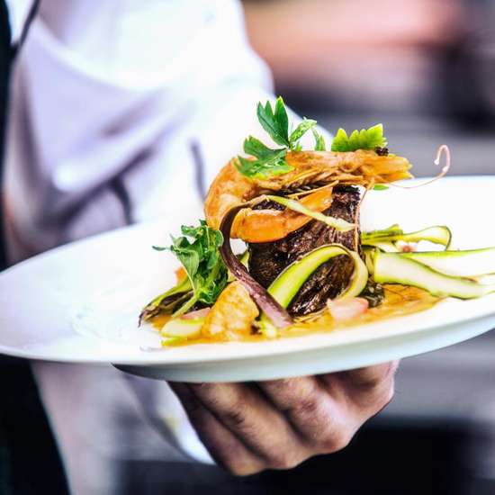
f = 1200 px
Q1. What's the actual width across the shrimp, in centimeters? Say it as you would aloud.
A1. three centimetres

